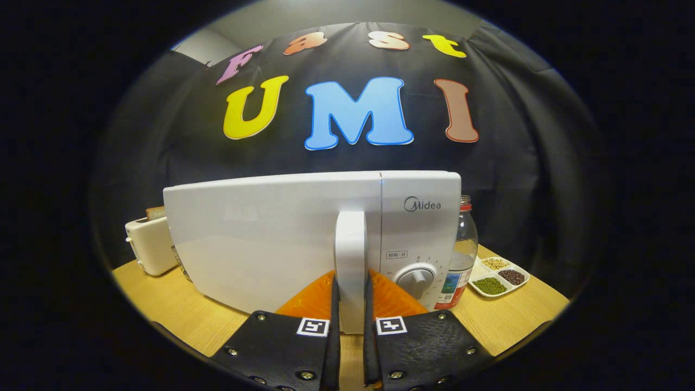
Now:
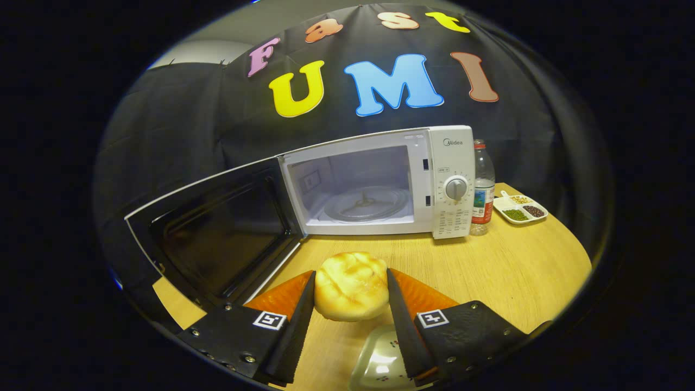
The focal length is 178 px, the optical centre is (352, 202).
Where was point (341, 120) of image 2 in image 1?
[286, 151]
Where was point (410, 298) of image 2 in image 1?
on the gripper
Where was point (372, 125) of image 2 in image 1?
[321, 162]
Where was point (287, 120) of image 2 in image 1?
[231, 142]
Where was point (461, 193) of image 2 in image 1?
[423, 288]
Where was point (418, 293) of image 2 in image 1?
on the gripper
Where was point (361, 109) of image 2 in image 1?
[311, 141]
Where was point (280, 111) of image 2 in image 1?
[226, 129]
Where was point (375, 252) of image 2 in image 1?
hidden
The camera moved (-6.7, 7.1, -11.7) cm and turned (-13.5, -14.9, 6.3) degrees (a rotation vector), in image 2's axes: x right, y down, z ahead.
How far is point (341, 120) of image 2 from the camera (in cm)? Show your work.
Match in image 1: (286, 151)
Lens distortion: too large to triangulate
Depth ≈ 63.1 cm
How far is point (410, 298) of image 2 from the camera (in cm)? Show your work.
Match in image 1: it moves with the camera, so can't triangulate
Depth ≈ 9.2 cm
